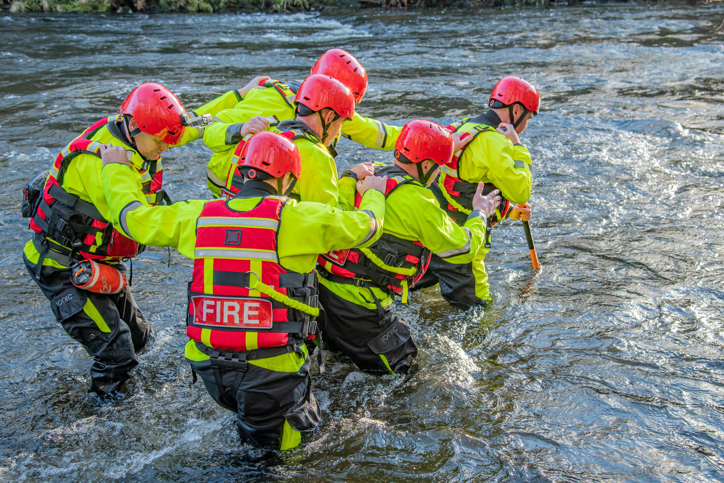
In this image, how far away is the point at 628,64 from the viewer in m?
16.3

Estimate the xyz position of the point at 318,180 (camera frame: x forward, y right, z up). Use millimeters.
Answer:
(4309, -322, 459)

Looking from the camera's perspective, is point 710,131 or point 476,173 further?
point 710,131

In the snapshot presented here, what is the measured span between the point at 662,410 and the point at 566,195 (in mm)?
5035

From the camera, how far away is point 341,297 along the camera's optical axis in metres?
4.58

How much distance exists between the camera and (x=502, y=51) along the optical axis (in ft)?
57.9

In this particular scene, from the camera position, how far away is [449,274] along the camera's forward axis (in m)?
6.05

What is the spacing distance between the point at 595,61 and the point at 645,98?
3.61 metres

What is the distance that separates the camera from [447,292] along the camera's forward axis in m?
6.14

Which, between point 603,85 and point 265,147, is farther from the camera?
point 603,85

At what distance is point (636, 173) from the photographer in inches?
384

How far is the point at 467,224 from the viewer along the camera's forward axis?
489 centimetres

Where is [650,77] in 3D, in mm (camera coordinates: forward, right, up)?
(15078, 7538, 4275)

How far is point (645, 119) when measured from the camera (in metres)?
12.0

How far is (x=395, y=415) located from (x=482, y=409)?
2.26ft

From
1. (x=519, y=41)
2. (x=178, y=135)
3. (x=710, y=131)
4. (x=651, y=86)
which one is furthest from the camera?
(x=519, y=41)

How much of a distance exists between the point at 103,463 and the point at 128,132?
238 centimetres

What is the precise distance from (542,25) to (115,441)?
2135cm

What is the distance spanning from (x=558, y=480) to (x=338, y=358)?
2191 mm

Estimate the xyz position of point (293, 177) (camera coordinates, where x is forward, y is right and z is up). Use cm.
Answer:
(382, -46, 42)

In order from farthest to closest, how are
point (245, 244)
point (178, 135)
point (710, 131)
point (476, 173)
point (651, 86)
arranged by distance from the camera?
1. point (651, 86)
2. point (710, 131)
3. point (476, 173)
4. point (178, 135)
5. point (245, 244)

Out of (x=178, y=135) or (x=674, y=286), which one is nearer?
(x=178, y=135)

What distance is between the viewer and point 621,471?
390 centimetres
